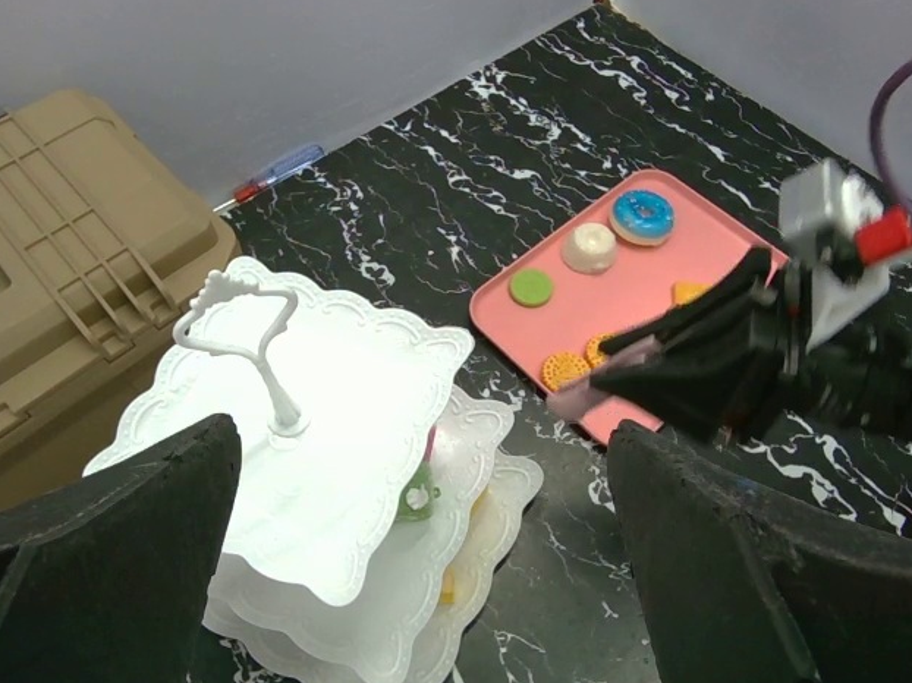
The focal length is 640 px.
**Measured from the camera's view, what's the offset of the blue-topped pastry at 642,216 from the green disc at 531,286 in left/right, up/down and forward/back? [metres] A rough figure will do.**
0.12 right, 0.08 up, 0.02 forward

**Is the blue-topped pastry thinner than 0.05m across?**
no

